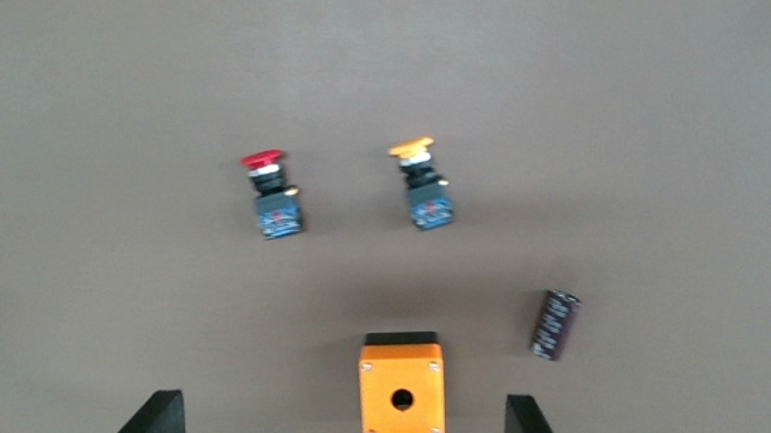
Prompt: Work out whether, in its camera frame, the gripper shifts up or down to point straight at the red cap at (256, 161).
Response: up

Prompt: Fingertips: closer than 60 centimeters to the orange box at (403, 366)?
Response: yep

Prompt: What's the sideways correction so the jaws line up with the red cap at (256, 161) (cm)? Round it. Digits only. Count left as positive.
Response: 10

